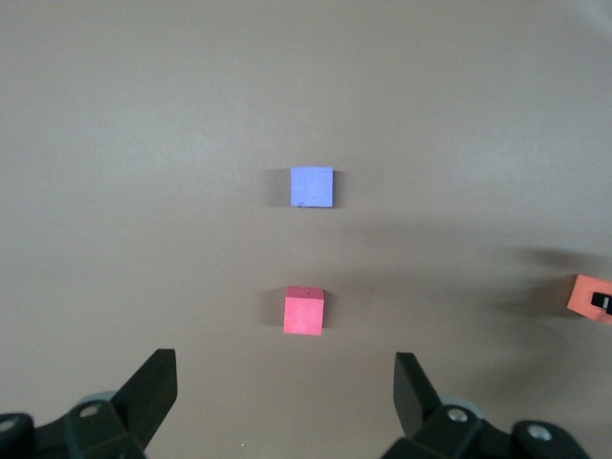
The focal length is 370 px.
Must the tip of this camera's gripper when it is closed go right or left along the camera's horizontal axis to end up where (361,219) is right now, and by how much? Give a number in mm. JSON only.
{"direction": "right", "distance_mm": 98}

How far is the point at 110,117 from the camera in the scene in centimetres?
58.9

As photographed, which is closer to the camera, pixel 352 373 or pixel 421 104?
pixel 421 104

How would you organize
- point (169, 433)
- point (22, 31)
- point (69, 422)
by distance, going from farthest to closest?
point (169, 433) → point (22, 31) → point (69, 422)

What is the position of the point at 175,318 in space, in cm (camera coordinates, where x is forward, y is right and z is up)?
(63.6, -23.0, -14.7)

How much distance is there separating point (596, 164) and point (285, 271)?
546 mm

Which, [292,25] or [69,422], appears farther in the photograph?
[292,25]

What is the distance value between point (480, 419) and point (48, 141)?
0.71 metres

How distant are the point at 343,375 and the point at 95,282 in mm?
457

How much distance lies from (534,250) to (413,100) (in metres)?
0.33

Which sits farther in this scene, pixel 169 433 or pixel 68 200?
pixel 169 433

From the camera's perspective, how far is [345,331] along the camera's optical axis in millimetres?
642

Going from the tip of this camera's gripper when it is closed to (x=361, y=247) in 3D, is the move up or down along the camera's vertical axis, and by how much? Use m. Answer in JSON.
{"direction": "up", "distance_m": 0.040}

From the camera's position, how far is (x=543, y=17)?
57.8 cm

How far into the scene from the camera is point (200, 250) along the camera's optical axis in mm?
620

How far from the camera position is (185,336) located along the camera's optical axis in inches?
25.20

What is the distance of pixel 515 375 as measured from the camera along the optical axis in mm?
657

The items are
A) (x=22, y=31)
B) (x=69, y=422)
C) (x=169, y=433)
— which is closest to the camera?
(x=69, y=422)

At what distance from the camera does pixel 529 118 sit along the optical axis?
59.8cm

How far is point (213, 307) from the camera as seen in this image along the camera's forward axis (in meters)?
0.63

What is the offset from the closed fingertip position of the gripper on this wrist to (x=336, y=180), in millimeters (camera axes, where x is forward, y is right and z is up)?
(443, 55, 150)

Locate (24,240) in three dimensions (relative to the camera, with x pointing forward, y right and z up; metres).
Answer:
(0.614, -0.476, -0.011)

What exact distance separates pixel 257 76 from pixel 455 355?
57.9 cm

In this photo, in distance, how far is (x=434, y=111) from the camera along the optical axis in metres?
0.59

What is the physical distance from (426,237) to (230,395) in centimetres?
44.0

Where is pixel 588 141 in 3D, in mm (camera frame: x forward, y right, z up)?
(604, 460, 152)

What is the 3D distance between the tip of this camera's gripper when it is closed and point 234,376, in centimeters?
53.6
